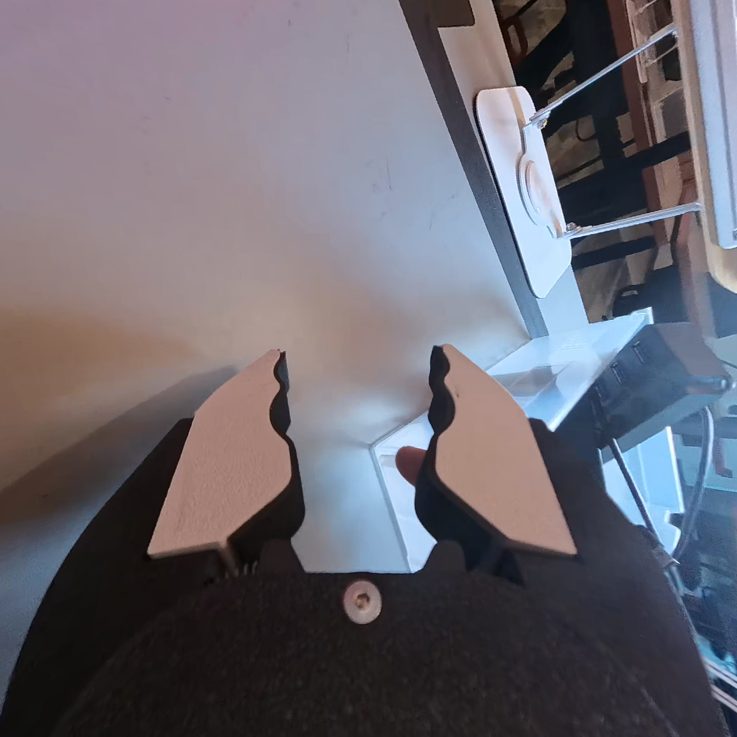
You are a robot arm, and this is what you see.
the pale table at (184, 172) z-depth = 5.8 in
the black hub at (647, 374) depth = 7.8 in
sensor-to-point at (495, 543) distance = 2.4 in
the point at (398, 199) z distance from camera = 9.6 in
